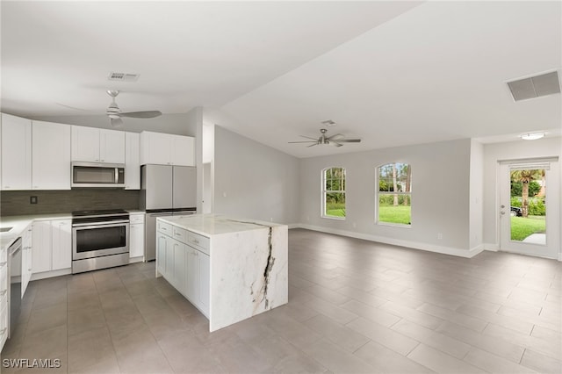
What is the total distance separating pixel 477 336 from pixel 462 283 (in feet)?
5.38

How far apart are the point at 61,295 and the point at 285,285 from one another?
2873 mm

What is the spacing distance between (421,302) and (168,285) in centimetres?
335

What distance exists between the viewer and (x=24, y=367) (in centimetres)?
205

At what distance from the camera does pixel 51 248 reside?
3969 millimetres

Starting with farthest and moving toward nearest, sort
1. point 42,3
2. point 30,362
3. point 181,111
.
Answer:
point 181,111 > point 30,362 > point 42,3

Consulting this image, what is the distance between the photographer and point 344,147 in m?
7.33

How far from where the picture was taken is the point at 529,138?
4.97 meters

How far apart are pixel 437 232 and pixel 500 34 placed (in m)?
4.29

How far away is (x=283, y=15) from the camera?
2244 millimetres

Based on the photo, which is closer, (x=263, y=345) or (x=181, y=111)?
(x=263, y=345)

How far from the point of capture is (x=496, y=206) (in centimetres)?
595

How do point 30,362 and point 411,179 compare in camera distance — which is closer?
point 30,362

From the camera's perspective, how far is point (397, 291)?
356 cm

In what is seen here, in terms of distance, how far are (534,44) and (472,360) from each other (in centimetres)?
304

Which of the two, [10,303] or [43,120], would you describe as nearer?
[10,303]

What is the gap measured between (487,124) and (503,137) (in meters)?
0.98

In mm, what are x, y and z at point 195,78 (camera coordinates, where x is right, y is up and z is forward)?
(-1168, 1479, 3631)

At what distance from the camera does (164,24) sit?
7.07ft

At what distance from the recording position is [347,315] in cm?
290

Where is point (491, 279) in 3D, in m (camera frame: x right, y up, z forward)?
(3.21, -1.42, 4.07)

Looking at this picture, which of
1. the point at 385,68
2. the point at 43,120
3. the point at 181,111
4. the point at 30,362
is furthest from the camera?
the point at 181,111

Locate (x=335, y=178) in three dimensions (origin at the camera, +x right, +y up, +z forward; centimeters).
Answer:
(169, 26, 833)
